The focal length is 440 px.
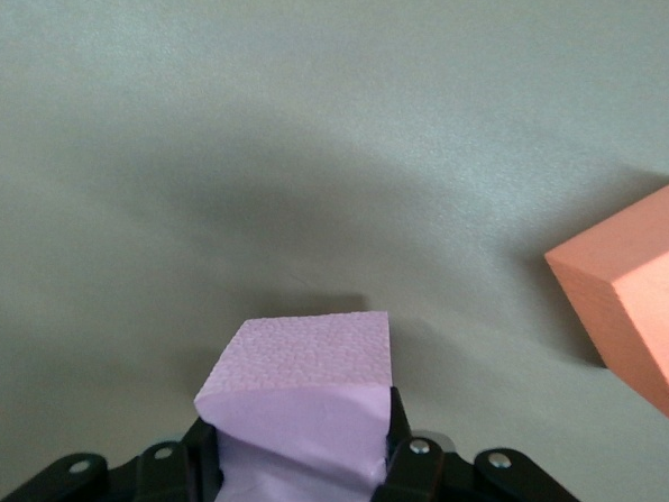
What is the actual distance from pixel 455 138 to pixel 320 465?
0.13m

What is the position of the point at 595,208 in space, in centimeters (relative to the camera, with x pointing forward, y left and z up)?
(17.7, -10.7, 1.8)

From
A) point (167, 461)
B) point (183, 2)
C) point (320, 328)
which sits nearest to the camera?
point (167, 461)

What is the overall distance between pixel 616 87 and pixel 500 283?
9.0cm

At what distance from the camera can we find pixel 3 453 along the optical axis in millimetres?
234

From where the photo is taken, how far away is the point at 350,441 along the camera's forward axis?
11.9cm

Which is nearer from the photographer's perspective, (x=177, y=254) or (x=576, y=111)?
(x=576, y=111)

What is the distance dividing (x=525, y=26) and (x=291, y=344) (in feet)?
0.50

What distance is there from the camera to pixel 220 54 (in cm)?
19.0

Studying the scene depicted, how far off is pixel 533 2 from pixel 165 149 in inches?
6.60

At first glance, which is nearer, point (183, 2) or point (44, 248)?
point (183, 2)

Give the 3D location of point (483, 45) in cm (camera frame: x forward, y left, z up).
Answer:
(17.5, -6.0, 8.4)

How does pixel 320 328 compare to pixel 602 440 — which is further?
pixel 602 440

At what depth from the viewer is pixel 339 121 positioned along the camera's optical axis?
0.19m

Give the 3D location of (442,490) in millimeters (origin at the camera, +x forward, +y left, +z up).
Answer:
(103, -26, -57)

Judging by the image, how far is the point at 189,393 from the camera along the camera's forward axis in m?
0.21

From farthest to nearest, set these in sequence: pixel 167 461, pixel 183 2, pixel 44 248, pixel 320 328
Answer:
pixel 44 248 → pixel 183 2 → pixel 320 328 → pixel 167 461

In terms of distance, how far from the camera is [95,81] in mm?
199

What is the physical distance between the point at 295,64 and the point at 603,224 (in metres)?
0.14

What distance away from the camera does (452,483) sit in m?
0.11

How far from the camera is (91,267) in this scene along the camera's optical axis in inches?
8.34

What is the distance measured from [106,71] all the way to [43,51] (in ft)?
0.11

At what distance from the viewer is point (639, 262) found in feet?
0.41
